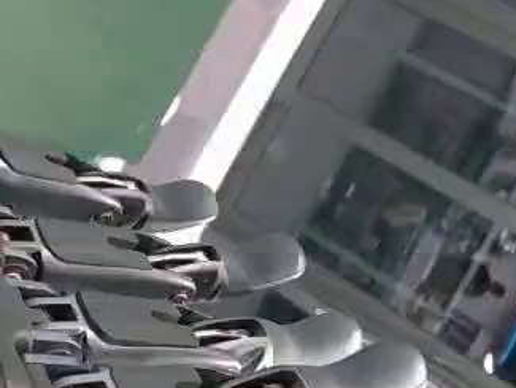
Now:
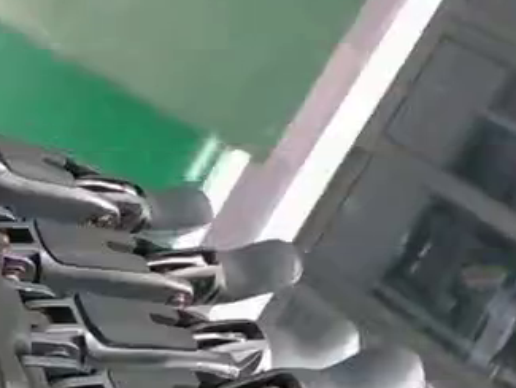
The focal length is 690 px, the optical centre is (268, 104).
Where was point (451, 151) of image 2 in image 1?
[372, 94]
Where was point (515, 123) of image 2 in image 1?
[430, 68]
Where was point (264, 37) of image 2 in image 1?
[124, 41]
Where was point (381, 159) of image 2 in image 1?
[301, 110]
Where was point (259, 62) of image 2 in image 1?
[122, 67]
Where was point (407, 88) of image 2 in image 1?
[324, 37]
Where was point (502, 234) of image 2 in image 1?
[419, 178]
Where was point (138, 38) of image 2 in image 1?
out of view
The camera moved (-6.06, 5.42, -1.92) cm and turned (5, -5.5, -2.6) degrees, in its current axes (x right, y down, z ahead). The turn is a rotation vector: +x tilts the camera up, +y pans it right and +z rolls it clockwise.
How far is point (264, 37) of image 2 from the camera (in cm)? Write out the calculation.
Match in image 1: (124, 41)
Lens distortion: small
Without the rotation = (124, 41) rotated by (-5, 5.5, 2.6) degrees = (194, 97)
Disparity in x = 194 - 264 = -70 px
Pixels from centre = 194 - 268 = -74 px
Depth = (focal length * move right - pixels from centre * move ahead) / disparity = (690 * (-6.06) - (-74) * (-1.92)) / (-70) = (-4181.4 - 142.08) / (-70) = -4323.48 / (-70) = 61.8 cm
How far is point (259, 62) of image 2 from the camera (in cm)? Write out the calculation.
Match in image 1: (122, 67)
Lens distortion: small
Without the rotation = (122, 67) rotated by (-5, 5.5, 2.6) degrees = (191, 122)
Disparity in x = 191 - 259 = -68 px
Pixels from centre = 191 - 268 = -77 px
Depth = (focal length * move right - pixels from centre * move ahead) / disparity = (690 * (-6.06) - (-77) * (-1.92)) / (-68) = (-4181.4 - 147.84) / (-68) = -4329.24 / (-68) = 63.7 cm
